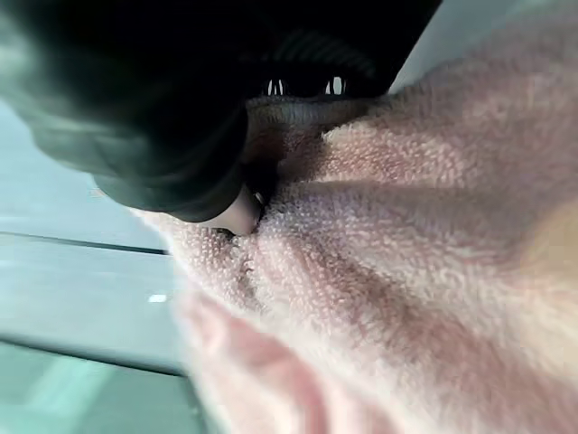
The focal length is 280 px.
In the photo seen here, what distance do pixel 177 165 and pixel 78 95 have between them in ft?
0.077

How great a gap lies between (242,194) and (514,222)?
112 mm

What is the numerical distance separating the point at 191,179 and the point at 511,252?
0.410ft

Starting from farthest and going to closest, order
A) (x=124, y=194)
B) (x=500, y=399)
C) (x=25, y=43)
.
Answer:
(x=500, y=399), (x=124, y=194), (x=25, y=43)

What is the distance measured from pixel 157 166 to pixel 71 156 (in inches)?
0.73

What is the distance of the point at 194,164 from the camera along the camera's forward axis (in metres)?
0.071

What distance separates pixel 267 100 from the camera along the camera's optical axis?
0.354 feet

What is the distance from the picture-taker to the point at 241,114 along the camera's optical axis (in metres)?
0.080

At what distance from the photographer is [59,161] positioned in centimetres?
6.7

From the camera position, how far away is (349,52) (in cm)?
10.1

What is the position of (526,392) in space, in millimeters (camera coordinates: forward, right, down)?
(105, 94, 61)

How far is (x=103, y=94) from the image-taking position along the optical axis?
0.049m

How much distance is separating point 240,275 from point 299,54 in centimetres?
7.7

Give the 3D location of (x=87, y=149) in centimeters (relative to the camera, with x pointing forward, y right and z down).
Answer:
(6.2, -4.0, -1.7)

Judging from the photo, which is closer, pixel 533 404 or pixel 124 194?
pixel 124 194

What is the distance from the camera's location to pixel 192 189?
3.01 inches

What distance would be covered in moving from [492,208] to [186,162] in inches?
4.66

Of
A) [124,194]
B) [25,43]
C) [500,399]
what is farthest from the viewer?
[500,399]

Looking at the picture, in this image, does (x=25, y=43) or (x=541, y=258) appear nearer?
(x=25, y=43)

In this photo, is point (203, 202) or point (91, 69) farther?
point (203, 202)

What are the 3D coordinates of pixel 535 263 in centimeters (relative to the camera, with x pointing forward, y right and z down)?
(11.6, 10.6, 1.4)

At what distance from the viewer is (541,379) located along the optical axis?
10.5 centimetres

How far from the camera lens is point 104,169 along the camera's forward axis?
0.067m
